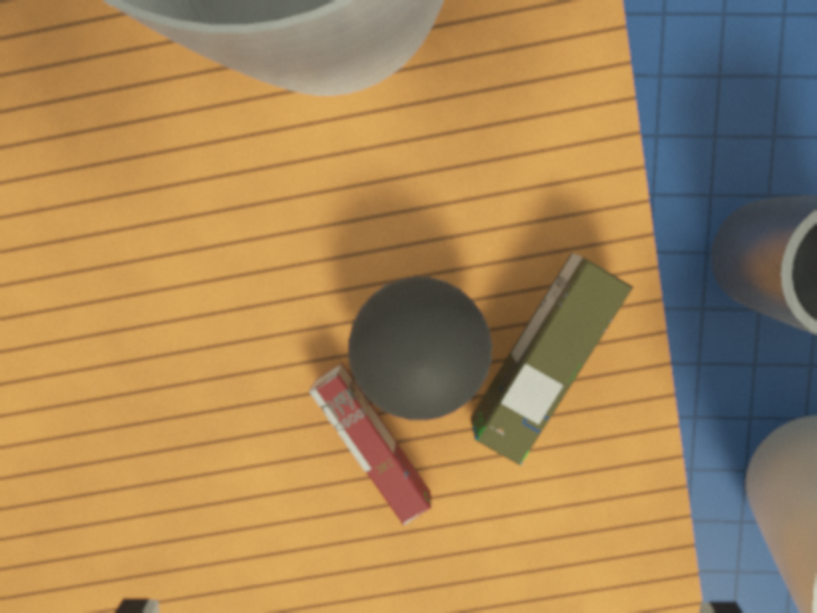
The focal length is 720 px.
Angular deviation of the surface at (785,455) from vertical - 13 degrees
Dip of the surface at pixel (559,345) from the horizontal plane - 0 degrees
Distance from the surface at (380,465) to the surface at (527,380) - 54 mm
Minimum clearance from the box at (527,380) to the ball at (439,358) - 7 mm
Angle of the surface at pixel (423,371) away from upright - 83 degrees
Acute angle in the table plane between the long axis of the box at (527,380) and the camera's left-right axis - 60 degrees
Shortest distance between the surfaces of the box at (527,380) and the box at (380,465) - 25 mm
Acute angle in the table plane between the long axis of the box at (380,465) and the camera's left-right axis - 56 degrees
